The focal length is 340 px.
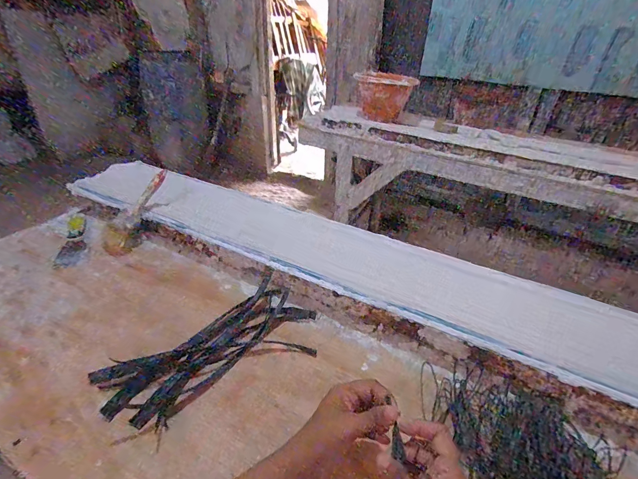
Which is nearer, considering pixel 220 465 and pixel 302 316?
pixel 220 465

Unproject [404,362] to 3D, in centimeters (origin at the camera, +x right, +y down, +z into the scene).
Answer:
(12.6, 18.2, 50.9)

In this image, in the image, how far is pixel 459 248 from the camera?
1.457 m

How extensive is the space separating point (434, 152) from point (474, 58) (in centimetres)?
101.9

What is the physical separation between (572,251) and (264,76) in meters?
2.375

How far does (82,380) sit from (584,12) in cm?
238.6

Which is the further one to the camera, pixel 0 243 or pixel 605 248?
pixel 605 248

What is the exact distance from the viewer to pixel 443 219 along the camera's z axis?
4.788 ft

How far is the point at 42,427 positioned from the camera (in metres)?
0.399

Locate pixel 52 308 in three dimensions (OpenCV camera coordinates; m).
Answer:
(-0.437, 0.113, 0.562)

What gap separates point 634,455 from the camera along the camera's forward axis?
41.8 cm

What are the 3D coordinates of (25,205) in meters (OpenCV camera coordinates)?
(-0.593, -0.070, 0.691)

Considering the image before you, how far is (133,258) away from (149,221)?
0.290 ft

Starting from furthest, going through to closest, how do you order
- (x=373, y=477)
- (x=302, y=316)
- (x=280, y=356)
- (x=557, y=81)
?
(x=557, y=81) → (x=302, y=316) → (x=280, y=356) → (x=373, y=477)

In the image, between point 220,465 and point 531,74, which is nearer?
point 220,465

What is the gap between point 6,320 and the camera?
21.12 inches

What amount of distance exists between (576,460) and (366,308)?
308 millimetres

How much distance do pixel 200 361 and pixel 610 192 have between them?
4.385 feet

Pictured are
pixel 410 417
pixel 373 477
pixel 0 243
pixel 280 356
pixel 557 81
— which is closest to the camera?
pixel 373 477

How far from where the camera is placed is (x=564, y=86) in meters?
1.829

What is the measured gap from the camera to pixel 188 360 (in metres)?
0.477

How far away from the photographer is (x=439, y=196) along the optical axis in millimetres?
1437

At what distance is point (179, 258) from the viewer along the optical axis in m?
0.668
